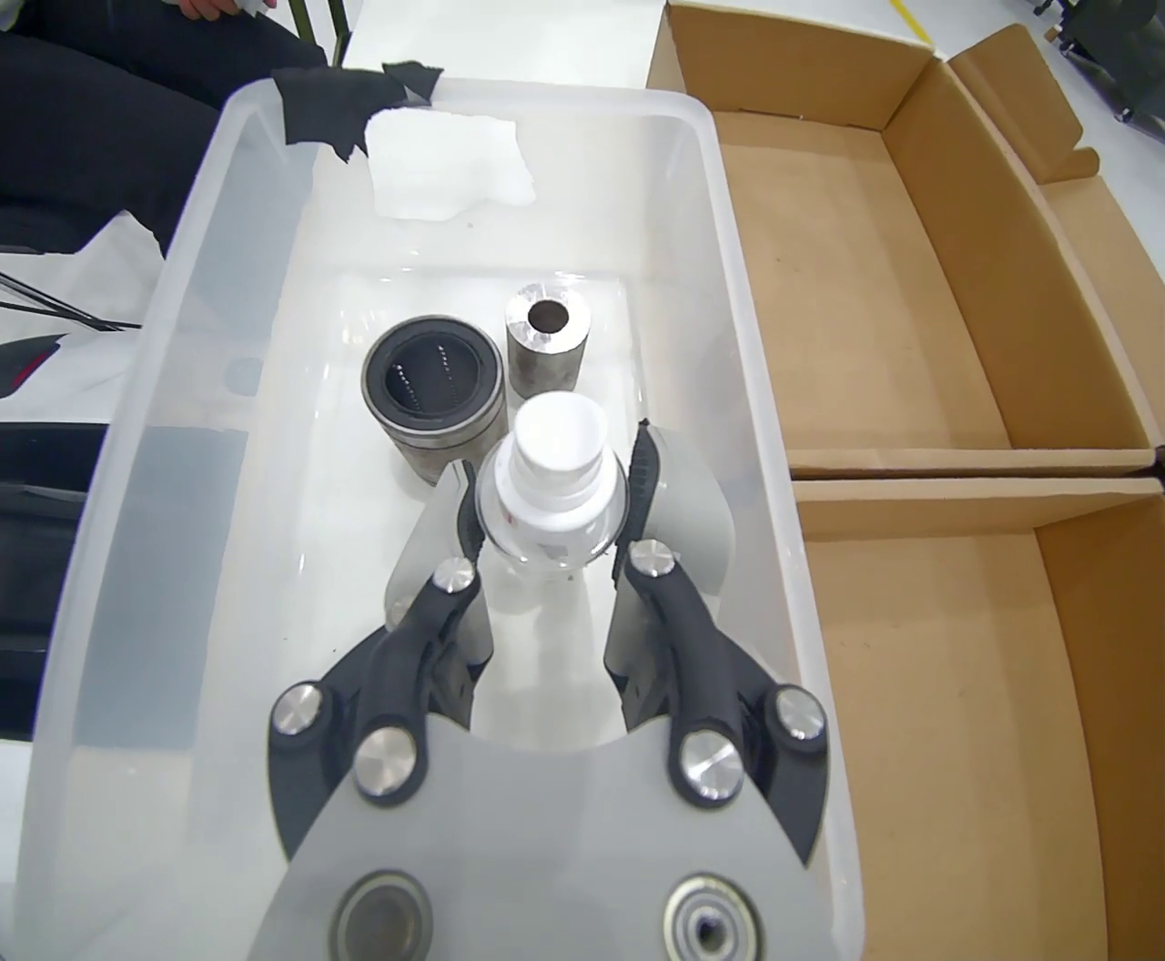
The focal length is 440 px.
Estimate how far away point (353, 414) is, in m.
0.224
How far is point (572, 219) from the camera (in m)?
0.227
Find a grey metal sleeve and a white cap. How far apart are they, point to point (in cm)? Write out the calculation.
Grey metal sleeve: pixel (546, 340), depth: about 18.8 cm
White cap: pixel (555, 483), depth: about 9.0 cm
Gap across the image: about 5.7 cm
Depth gap = 18.8 - 9.0 = 9.8 cm
Total distance = sqrt(gap across the image^2 + depth gap^2) = sqrt(5.7^2 + 9.8^2) = 11.3 cm
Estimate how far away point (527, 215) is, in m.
0.224
